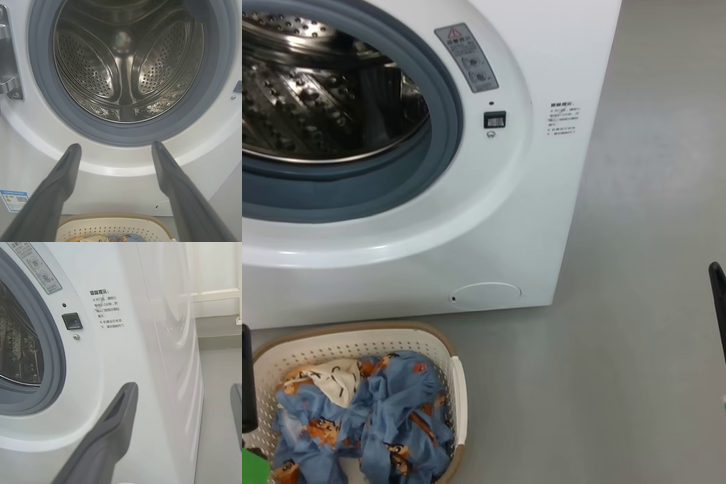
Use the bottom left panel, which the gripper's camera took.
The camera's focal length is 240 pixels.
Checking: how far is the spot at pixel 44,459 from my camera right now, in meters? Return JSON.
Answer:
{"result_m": 0.512}
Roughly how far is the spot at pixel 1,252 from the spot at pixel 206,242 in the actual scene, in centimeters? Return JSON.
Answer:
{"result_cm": 97.2}
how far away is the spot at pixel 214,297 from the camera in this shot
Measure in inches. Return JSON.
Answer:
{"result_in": 43.5}
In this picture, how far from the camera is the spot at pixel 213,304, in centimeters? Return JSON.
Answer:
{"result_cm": 119.3}
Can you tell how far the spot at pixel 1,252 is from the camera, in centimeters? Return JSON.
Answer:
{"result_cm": 32.2}
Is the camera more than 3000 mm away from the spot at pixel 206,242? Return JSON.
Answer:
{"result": false}
